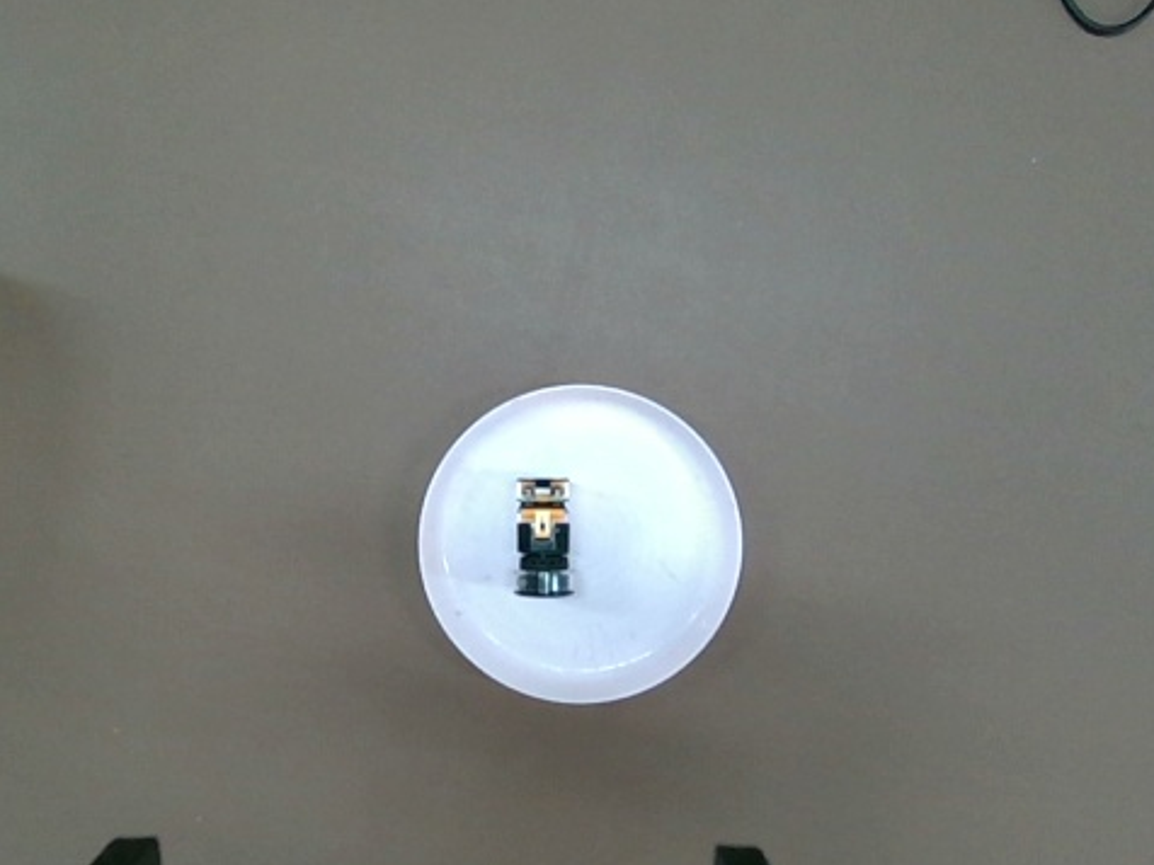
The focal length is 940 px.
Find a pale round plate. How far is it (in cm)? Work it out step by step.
Location: (655, 512)
Edges: (418, 543), (740, 543)
Apparent span = 740 - 418 = 322 px
True span ≈ 18.6 cm
Distance = focal length * true span / apparent span = 940 * 18.6 / 322 = 54.3 cm
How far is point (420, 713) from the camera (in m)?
0.581
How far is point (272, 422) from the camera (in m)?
0.563
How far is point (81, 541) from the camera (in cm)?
58.5
